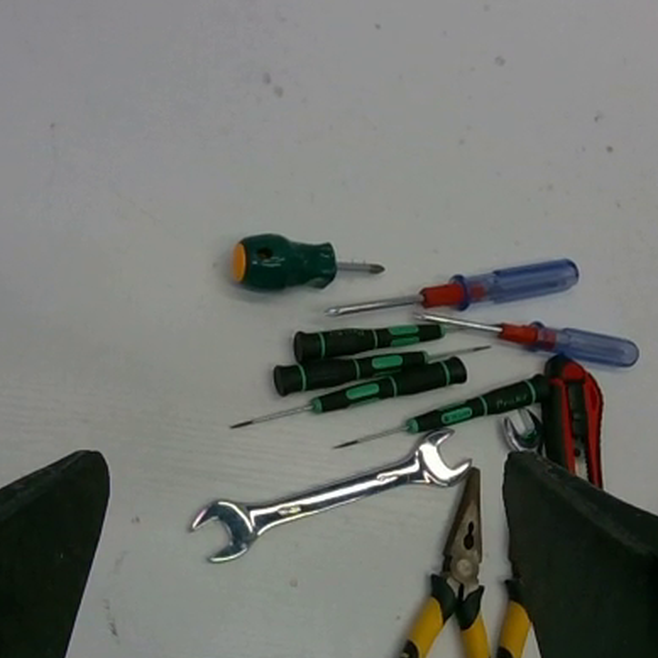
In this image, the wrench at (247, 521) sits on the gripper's left.
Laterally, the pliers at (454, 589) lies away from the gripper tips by 7.7 centimeters right.
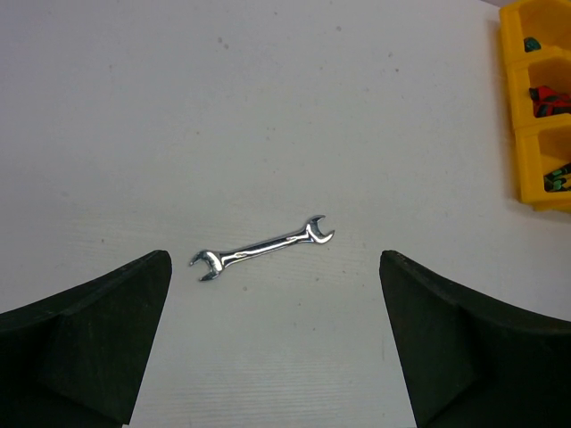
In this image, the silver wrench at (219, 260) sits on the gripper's left.
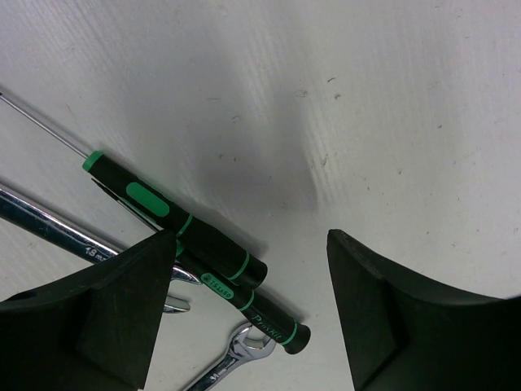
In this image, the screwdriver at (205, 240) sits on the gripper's left.
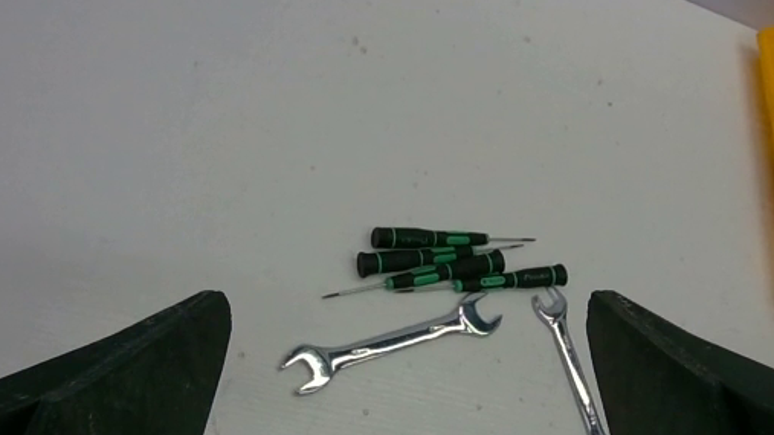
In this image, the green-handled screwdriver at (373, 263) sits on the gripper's left.
